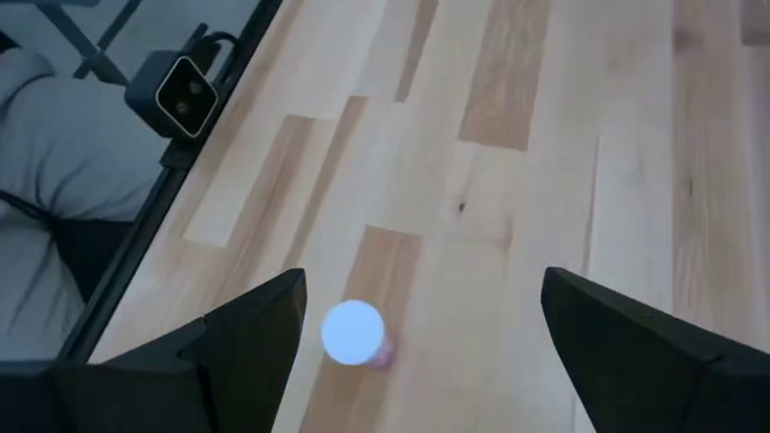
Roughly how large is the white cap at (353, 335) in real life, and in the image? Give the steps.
Physical span ≈ 2.6 cm
Edges: (353, 300), (353, 365)
Span in the image = 365 - 300 = 65 px
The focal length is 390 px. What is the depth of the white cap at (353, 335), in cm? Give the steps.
Depth = focal length × physical span / span in the image = 390 × 2.6 / 65 = 15.6 cm
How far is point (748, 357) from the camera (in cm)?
6.0
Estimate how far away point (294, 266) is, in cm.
24.4
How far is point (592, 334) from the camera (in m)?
0.083
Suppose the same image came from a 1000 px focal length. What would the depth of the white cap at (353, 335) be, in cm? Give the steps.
Depth = focal length × physical span / span in the image = 1000 × 2.6 / 65 = 40.0 cm
